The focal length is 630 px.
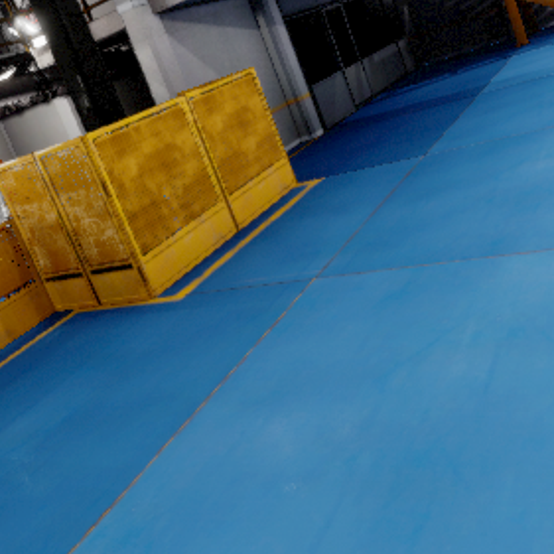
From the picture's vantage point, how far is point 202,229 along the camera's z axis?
9225 millimetres

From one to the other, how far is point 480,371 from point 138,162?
18.2 feet

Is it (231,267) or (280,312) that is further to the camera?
(231,267)

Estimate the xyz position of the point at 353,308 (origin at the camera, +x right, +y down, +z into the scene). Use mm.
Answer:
(708, 231, 5924)

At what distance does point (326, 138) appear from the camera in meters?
14.4

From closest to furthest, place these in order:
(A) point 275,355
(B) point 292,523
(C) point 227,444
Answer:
1. (B) point 292,523
2. (C) point 227,444
3. (A) point 275,355

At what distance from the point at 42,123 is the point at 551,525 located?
1955cm

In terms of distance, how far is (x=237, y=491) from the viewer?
4.30 metres

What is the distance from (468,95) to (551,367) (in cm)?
1021

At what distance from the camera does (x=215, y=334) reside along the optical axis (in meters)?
6.61

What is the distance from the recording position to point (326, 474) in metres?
4.10

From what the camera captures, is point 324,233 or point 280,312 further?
point 324,233

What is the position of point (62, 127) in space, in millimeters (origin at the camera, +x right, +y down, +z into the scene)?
(-6643, -4726, 19261)

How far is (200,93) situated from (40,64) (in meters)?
5.73

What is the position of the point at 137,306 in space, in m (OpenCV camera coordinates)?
(-1.76, 0.28, 8.36)

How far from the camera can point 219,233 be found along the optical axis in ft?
31.3

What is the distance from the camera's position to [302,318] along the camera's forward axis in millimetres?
6159

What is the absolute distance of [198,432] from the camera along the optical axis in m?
5.09

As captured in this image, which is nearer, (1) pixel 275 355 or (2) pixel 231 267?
(1) pixel 275 355

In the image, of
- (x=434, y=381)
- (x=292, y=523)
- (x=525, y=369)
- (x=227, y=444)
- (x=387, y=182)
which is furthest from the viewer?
(x=387, y=182)

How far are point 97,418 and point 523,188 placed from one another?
494cm

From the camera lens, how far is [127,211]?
26.7 feet

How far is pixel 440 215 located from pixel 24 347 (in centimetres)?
548
